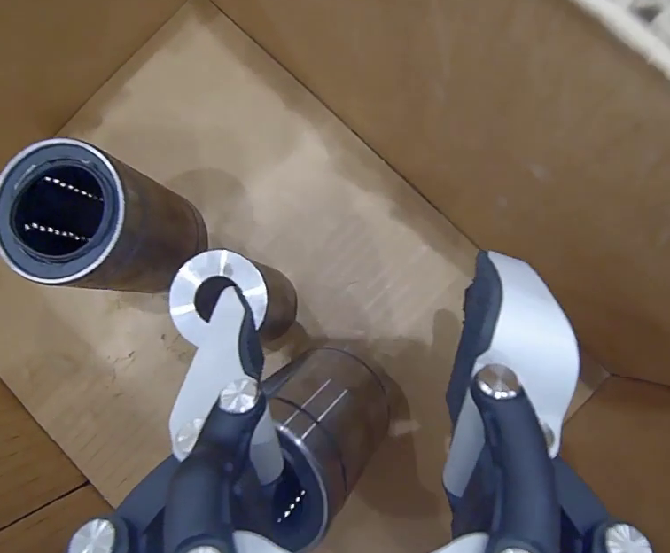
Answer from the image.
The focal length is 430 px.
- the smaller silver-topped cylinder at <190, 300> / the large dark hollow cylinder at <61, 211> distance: 6.1cm.
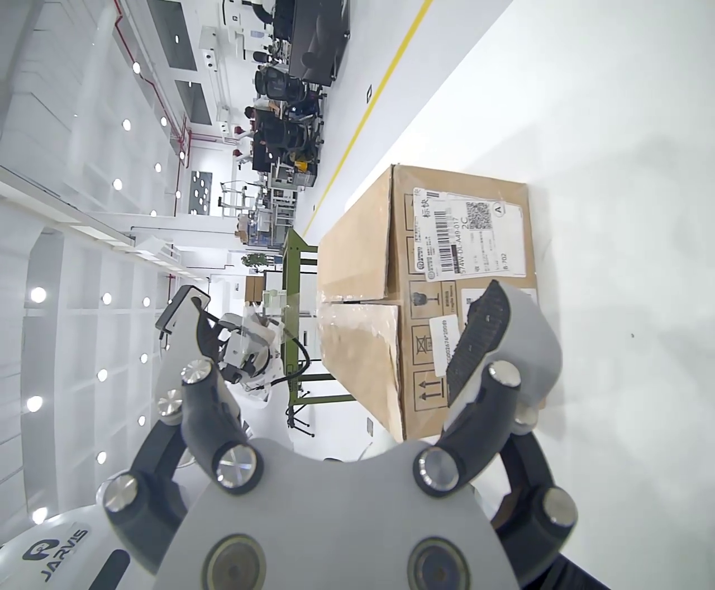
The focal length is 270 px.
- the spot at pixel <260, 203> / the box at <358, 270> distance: 594.0cm.
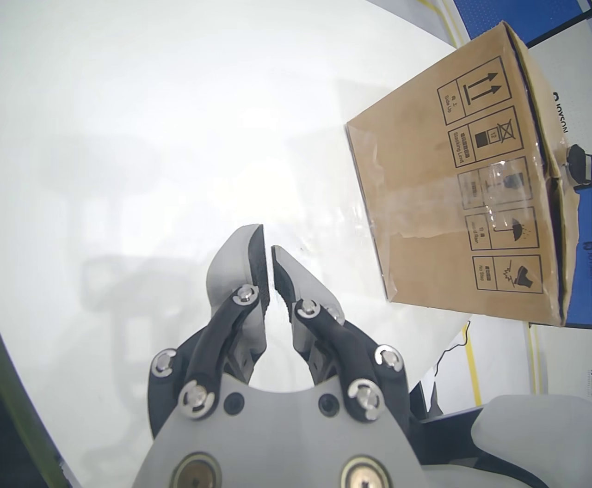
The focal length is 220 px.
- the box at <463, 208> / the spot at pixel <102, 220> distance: 29.0cm.
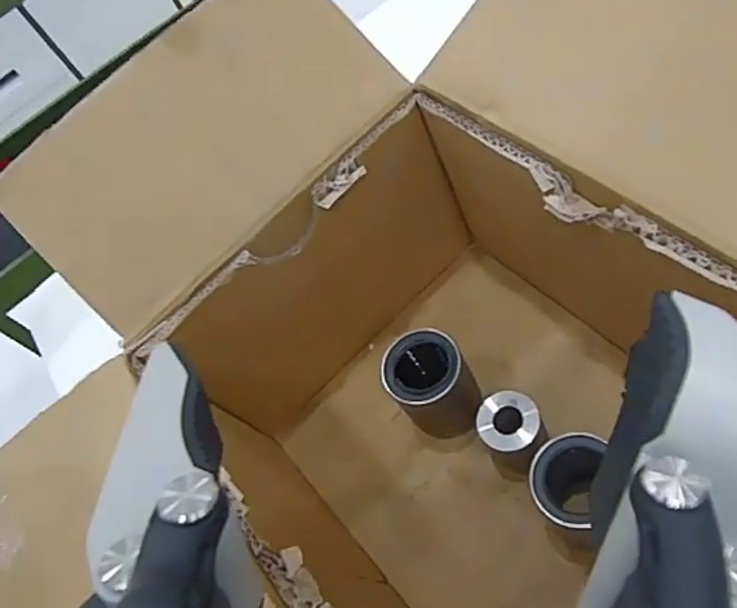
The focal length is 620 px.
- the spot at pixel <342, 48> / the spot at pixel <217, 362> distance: 20.5cm.
